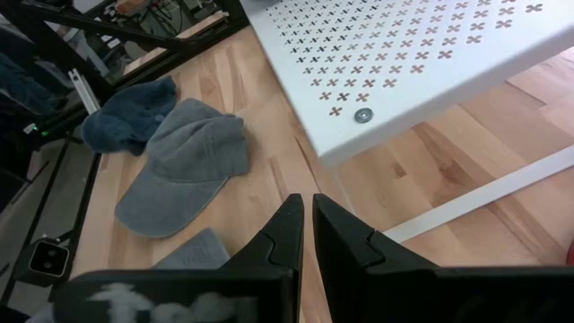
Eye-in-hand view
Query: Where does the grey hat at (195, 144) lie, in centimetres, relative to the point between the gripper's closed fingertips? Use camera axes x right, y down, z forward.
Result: (-12.4, -3.8, 26.2)
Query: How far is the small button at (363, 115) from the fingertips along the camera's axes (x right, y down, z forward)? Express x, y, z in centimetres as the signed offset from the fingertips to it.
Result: (2.8, -4.0, 3.4)
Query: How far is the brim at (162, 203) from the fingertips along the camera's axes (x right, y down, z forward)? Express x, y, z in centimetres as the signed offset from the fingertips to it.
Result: (-16.6, 3.8, 26.2)
